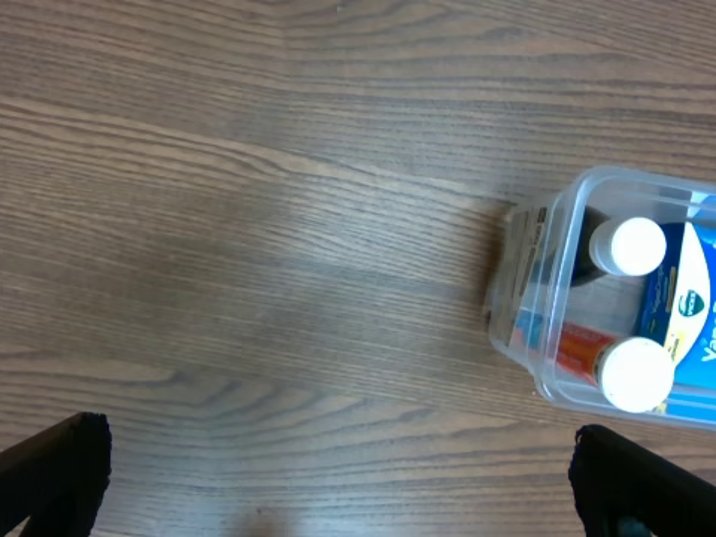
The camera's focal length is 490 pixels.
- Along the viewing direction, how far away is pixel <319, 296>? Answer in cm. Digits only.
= 33.8
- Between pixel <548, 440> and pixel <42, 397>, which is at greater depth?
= pixel <548, 440>
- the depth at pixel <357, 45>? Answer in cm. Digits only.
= 33.3
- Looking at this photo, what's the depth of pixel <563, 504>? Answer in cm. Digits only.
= 37.6
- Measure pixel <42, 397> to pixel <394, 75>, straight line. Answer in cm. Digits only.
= 32.4
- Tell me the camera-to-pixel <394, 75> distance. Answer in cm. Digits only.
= 33.8
